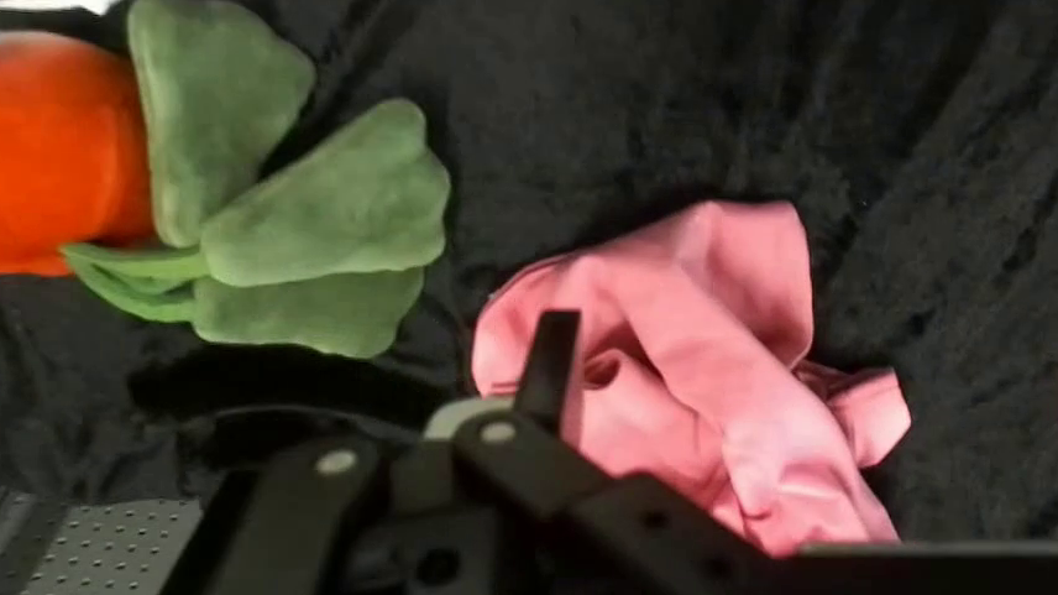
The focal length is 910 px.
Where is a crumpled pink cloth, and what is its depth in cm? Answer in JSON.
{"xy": [716, 349], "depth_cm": 31.6}
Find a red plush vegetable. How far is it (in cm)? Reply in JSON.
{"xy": [24, 151], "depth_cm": 25.1}
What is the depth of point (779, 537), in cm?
35.6
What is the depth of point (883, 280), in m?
0.353
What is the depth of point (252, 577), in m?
0.089
